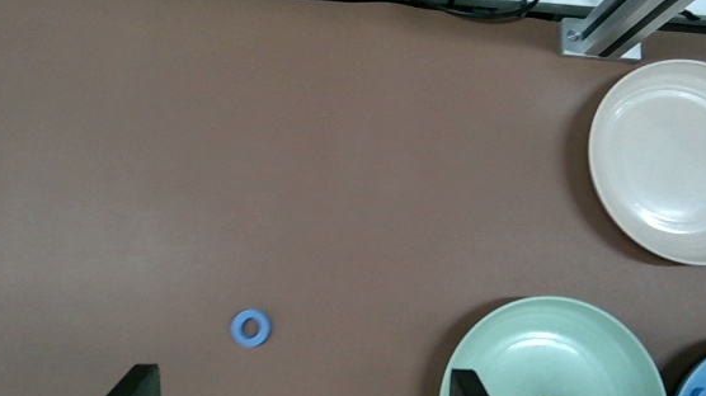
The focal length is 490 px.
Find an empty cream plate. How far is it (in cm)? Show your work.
Position in the image: (669, 163)
Opposite edges: (663, 61), (663, 258)
Size in the image = 258 − 61 = 197 px
True size ≈ 19.5 cm
Depth = focal length × true size ÷ size in the image = 490 × 19.5 ÷ 197 = 48.5 cm
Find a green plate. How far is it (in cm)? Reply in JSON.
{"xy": [560, 340], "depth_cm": 44.2}
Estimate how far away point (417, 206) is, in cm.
46.5
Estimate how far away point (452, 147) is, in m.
0.476
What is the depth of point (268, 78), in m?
0.481
